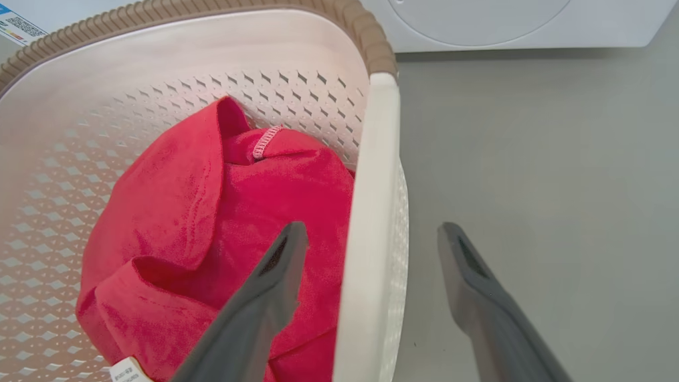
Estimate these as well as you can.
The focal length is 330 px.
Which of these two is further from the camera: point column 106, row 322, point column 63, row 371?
point column 63, row 371
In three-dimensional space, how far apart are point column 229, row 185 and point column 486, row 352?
17 cm
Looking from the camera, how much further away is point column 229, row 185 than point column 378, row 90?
10 cm
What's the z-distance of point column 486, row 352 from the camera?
6 cm
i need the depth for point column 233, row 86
20 cm
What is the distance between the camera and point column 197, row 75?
20 cm
